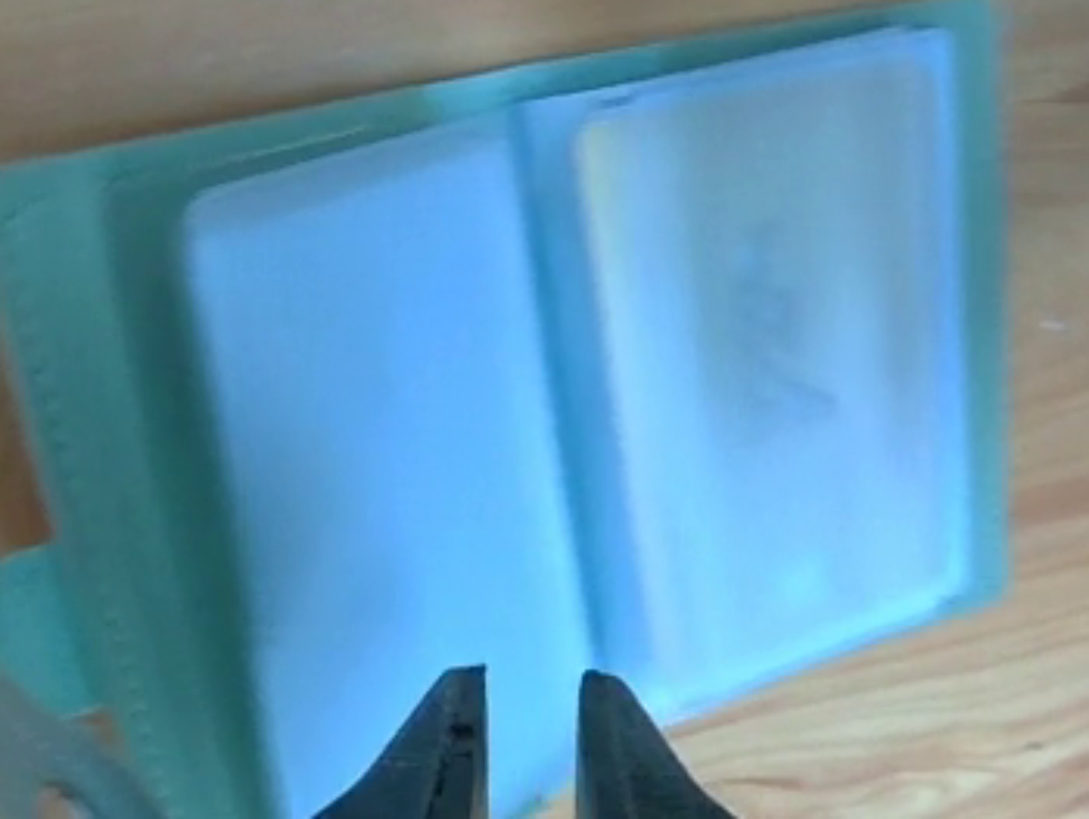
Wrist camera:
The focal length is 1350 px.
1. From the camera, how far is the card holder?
around 0.180m
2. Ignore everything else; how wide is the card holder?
around 0.103m
